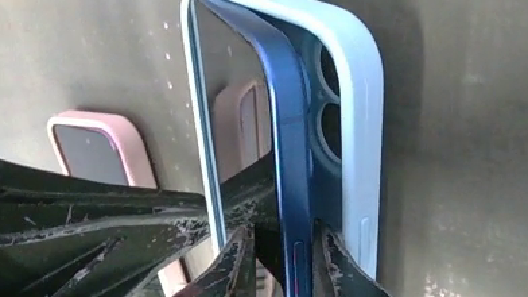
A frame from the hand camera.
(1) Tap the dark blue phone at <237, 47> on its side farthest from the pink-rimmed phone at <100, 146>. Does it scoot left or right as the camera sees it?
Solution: Left.
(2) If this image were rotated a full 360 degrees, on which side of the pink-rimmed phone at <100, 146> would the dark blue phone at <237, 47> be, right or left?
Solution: Right.
